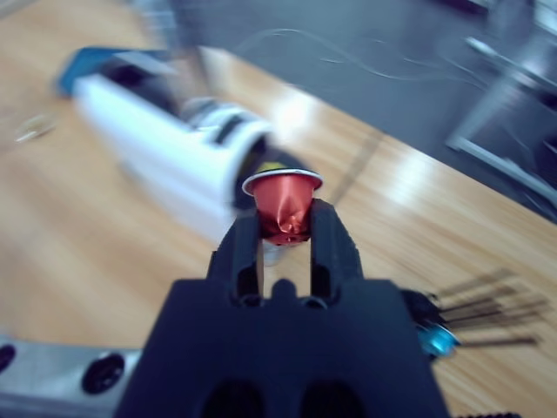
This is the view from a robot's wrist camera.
At which pixel can you see the red capsule, and how far away, in m?
Answer:
(284, 204), 0.1 metres
Is distance camera to the surface at (413, 140) smaller than 0.8 metres?
Answer:
No.
Camera-to-surface at (168, 229) range? No need to be exact.
Answer:
Roughly 0.4 metres from the viewpoint.
